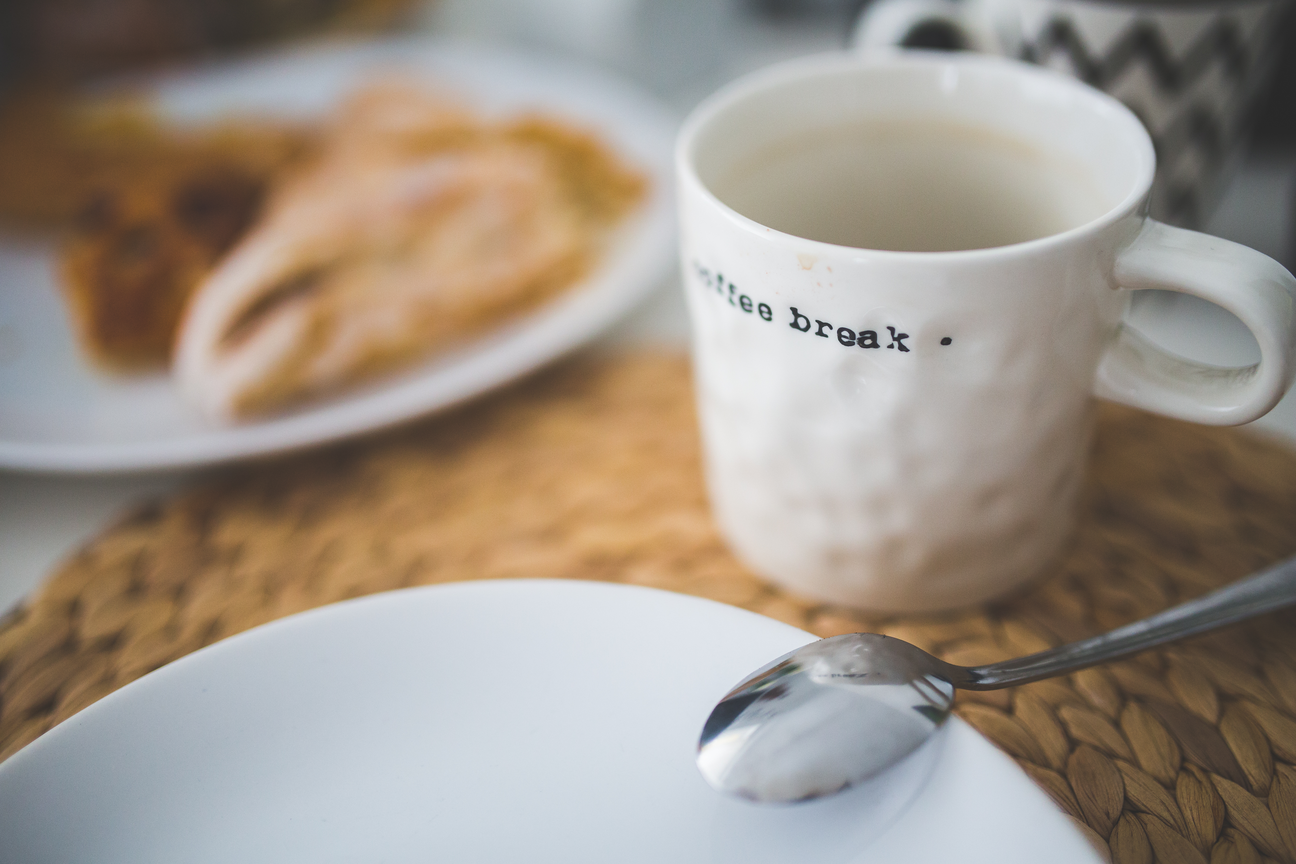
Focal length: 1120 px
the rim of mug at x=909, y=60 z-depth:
23 centimeters
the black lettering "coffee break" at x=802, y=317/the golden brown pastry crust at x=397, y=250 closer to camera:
the black lettering "coffee break"
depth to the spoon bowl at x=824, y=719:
17 centimeters
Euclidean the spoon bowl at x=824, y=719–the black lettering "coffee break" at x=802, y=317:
6 centimeters
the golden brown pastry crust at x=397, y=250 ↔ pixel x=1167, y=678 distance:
21 centimeters
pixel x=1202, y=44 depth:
24 centimeters
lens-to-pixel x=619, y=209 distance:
34 centimeters
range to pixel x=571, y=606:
18 centimeters
